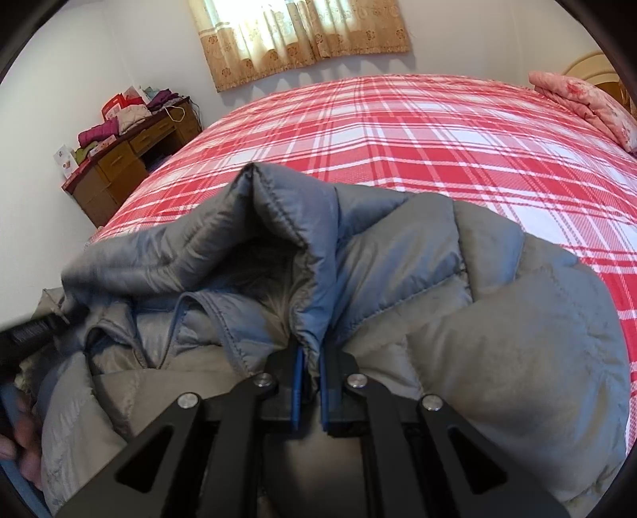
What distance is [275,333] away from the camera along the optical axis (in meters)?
0.112

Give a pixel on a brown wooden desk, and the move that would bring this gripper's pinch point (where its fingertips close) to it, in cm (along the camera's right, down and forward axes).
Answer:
(119, 167), offset (-111.7, -65.0, 86.6)

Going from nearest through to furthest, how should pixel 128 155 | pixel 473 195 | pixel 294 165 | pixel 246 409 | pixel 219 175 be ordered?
pixel 246 409
pixel 473 195
pixel 294 165
pixel 219 175
pixel 128 155

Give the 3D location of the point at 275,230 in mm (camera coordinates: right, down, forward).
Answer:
(-15, -18, 102)

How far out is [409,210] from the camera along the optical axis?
11.8cm

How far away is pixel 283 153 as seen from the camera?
0.941ft

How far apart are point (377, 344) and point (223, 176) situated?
0.291 meters

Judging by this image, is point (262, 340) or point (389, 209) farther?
point (389, 209)

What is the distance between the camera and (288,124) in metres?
0.384

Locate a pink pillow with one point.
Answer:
(585, 99)

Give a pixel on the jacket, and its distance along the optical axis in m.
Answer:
(497, 339), 0.066 m

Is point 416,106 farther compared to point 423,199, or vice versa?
point 416,106

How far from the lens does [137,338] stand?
0.139m

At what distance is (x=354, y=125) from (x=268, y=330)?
30.6 centimetres

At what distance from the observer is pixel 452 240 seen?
0.328 feet

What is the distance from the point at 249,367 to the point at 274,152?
0.286 meters

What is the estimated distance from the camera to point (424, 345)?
0.266 feet

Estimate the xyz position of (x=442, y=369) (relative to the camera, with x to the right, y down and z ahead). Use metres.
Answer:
(0.046, 0.033, 0.072)

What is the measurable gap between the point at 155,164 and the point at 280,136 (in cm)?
158.3

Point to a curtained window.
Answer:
(302,36)

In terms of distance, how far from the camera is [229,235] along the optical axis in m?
0.111
